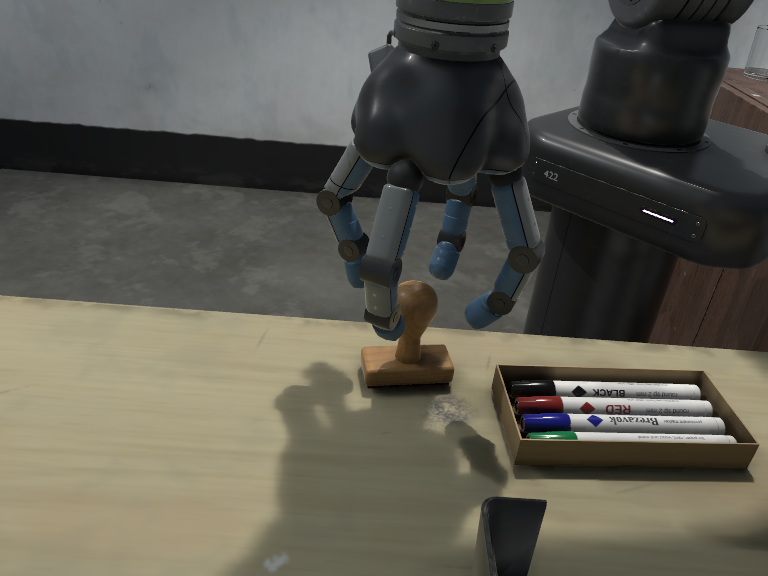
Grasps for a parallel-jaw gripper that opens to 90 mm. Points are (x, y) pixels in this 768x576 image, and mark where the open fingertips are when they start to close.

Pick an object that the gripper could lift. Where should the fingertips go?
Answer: [[481, 386], [532, 396]]

